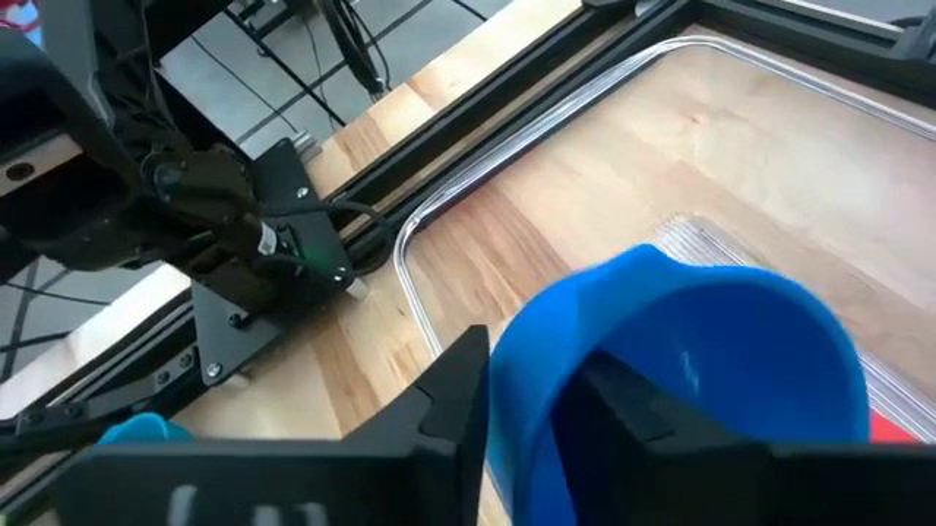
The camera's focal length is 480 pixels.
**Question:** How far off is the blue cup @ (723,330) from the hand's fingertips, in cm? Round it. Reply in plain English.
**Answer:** Distance from the claw tips to the blue cup @ (723,330) is estimated at 5cm.

